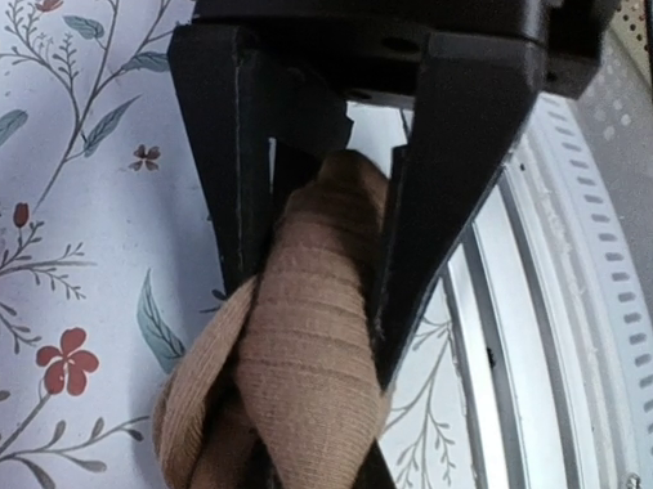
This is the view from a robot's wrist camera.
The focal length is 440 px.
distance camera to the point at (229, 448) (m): 0.09
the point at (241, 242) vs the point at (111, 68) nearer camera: point at (241, 242)
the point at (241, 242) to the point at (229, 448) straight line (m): 0.05
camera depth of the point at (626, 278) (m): 0.19
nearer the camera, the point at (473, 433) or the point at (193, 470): point at (193, 470)
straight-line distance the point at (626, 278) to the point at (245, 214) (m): 0.20
